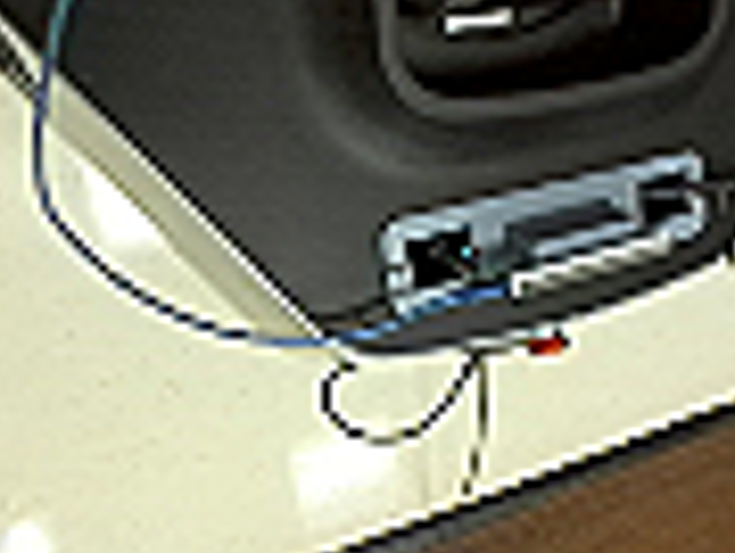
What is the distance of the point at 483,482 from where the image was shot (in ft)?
3.05

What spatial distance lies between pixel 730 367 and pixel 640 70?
0.77 m

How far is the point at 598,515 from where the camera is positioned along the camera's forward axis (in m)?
1.04

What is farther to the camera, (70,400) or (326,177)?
(70,400)

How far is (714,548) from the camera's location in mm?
1155

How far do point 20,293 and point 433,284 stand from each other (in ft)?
1.39

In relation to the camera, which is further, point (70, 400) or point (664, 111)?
point (70, 400)

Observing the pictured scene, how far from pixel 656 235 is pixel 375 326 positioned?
0.17 m

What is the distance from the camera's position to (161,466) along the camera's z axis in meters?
0.76

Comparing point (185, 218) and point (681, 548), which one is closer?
point (185, 218)

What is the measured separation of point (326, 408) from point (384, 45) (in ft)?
1.31

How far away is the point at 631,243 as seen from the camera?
0.42 m

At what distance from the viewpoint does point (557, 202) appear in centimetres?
43.1

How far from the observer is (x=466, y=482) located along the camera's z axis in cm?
87.2

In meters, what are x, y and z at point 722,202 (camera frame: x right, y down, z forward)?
(0.231, -0.048, 0.478)

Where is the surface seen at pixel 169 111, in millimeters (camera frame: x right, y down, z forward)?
(-89, -74, 349)

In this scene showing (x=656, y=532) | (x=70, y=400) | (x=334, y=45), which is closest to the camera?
(x=334, y=45)

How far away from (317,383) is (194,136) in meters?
0.49

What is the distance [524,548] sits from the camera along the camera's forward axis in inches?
39.53

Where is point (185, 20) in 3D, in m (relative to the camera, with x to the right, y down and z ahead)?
(-0.080, -0.113, 0.346)

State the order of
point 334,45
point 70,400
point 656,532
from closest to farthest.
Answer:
point 334,45
point 70,400
point 656,532

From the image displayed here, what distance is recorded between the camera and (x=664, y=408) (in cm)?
101.2

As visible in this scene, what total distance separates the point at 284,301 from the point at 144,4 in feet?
0.48
